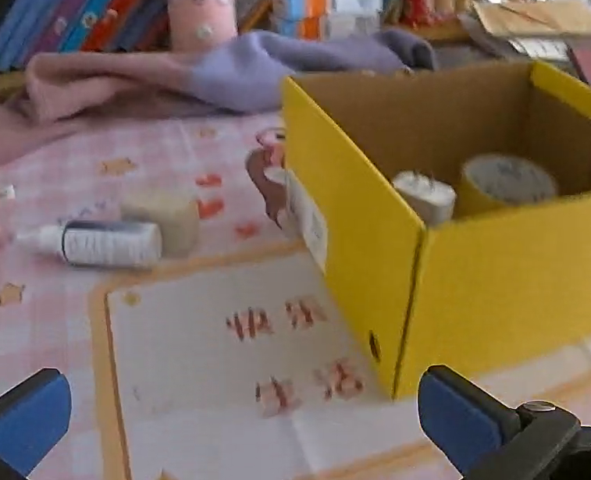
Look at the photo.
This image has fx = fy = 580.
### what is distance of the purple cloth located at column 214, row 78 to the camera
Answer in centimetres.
61 centimetres.

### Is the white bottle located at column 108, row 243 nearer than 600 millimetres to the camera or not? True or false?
True.

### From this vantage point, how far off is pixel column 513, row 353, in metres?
0.33 metres.

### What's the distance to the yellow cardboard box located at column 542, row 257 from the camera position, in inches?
11 inches.

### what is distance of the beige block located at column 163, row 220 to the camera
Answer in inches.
16 inches.

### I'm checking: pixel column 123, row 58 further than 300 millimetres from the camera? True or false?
True.

